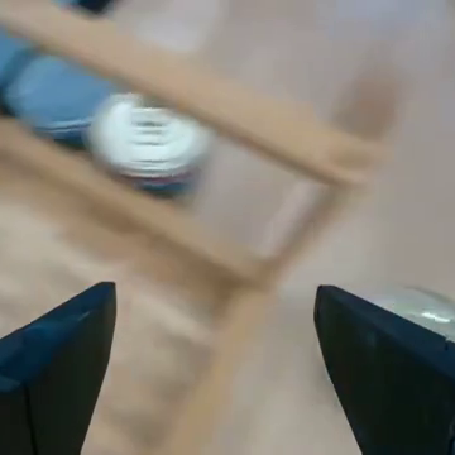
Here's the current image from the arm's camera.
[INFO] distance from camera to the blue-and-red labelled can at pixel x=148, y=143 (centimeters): 29.0
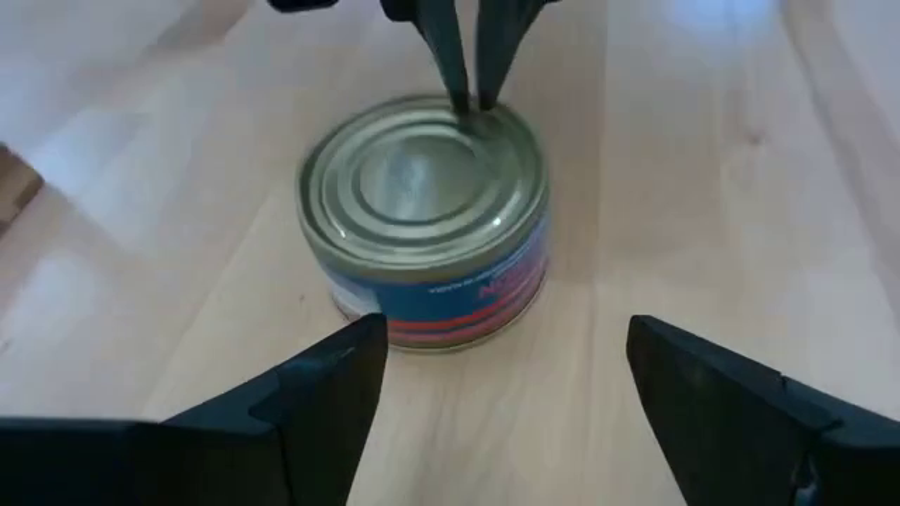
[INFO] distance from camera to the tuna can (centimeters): 13.2
